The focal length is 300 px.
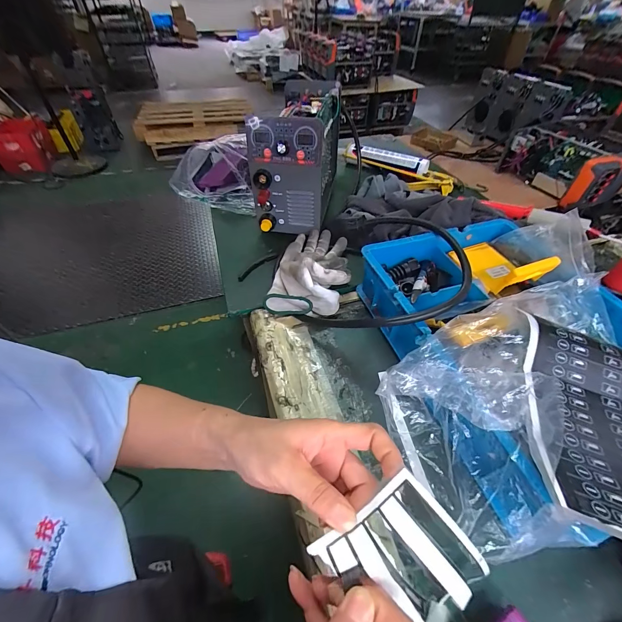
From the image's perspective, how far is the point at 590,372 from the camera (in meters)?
0.289

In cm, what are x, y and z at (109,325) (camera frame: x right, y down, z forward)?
(-94.3, 6.8, 140.0)

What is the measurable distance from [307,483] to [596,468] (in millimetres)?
226

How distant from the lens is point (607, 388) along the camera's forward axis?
0.933 ft

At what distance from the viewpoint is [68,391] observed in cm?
22.7

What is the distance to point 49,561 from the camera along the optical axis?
0.173 meters

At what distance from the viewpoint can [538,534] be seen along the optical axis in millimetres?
227

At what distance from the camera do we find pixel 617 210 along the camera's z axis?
5.071 ft

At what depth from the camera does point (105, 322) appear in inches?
55.01

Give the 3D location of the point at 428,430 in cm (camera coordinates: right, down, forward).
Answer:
(11.8, 12.1, 30.2)

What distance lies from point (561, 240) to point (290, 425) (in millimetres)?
457

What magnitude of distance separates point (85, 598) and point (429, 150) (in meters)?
2.134

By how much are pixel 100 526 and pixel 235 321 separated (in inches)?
47.05

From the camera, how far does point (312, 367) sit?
40.4cm

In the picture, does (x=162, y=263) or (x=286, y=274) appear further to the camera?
(x=162, y=263)

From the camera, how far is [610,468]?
0.768ft

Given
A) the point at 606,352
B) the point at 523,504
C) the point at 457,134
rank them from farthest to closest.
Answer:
the point at 457,134 → the point at 606,352 → the point at 523,504

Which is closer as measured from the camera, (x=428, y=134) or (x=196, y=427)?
(x=196, y=427)

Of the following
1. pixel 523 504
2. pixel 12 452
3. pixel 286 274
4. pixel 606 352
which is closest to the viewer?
pixel 12 452

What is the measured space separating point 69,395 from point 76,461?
4.8 cm

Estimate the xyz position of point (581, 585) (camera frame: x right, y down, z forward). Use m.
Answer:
(0.237, 0.240, 0.261)

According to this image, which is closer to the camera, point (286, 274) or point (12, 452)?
point (12, 452)

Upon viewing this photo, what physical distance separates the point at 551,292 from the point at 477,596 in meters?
0.350
